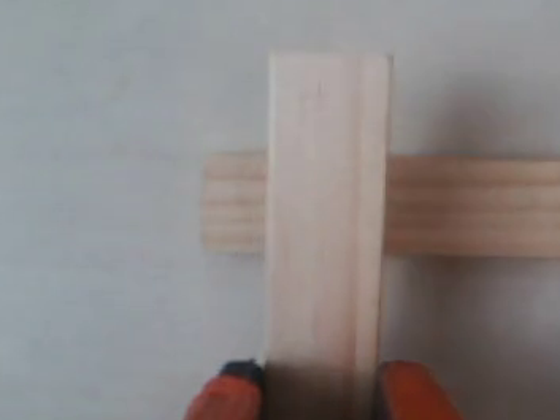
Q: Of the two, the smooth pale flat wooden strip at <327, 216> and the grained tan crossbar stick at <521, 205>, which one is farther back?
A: The more distant is the grained tan crossbar stick.
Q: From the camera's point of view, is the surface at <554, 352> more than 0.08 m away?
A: yep
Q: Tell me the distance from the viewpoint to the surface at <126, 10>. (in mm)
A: Around 146 mm.
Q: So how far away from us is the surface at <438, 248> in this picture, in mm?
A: About 135 mm.
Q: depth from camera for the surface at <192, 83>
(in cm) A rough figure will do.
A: 14 cm.
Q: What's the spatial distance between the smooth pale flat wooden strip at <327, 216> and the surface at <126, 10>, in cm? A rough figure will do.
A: 6 cm or so.
